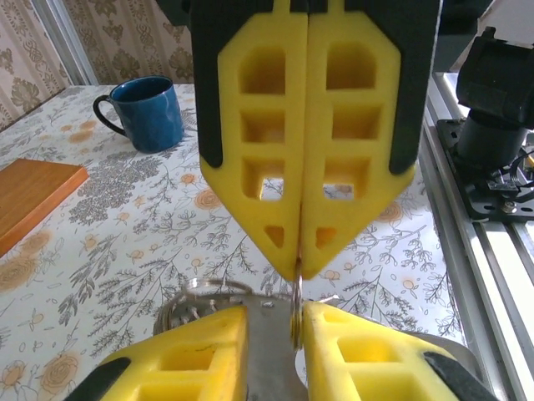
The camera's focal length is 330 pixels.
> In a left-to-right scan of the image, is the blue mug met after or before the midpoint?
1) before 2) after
1)
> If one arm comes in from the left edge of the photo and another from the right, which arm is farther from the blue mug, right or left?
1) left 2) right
2)
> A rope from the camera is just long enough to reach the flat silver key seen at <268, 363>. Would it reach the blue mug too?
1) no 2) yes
1)
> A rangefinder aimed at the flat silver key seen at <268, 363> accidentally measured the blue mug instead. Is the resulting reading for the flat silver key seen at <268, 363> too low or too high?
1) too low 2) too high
2)
